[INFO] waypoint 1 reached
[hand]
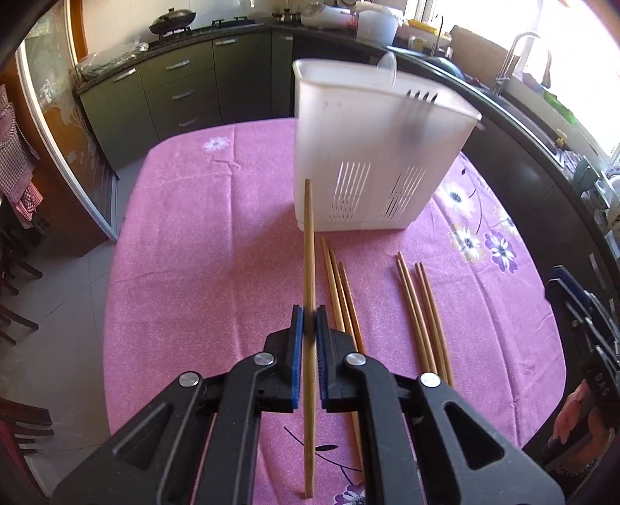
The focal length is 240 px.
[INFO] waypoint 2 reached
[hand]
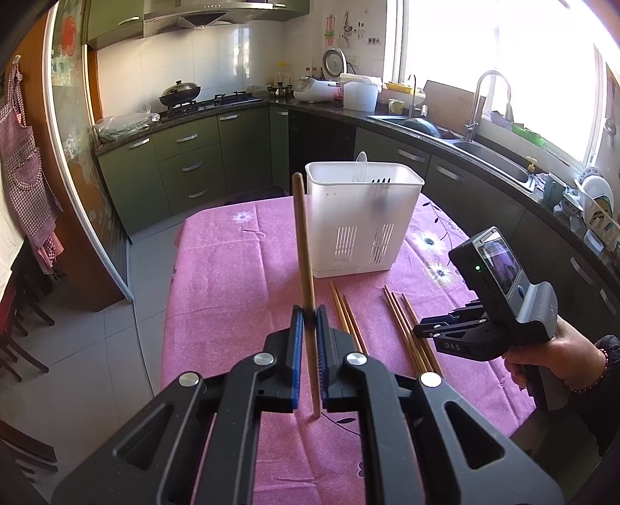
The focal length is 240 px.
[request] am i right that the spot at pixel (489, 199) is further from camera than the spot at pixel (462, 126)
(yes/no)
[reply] no
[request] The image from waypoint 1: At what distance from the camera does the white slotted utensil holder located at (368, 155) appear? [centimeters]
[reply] around 16.1 cm
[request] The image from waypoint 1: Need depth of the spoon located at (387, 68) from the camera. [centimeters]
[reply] around 14.0 cm
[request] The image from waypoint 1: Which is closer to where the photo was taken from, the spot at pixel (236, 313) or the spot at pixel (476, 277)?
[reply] the spot at pixel (236, 313)
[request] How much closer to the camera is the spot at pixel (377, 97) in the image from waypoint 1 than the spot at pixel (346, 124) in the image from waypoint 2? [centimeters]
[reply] 90.4 cm
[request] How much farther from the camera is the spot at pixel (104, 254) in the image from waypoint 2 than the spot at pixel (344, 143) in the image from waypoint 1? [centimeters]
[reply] 72.2 cm
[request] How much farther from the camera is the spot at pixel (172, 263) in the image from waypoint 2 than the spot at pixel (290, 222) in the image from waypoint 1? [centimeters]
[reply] 110.1 cm
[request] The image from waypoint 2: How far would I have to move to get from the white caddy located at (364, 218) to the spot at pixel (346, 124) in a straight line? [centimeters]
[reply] around 94.8 cm
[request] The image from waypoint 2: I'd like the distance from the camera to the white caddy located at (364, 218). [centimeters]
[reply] around 28.5 cm
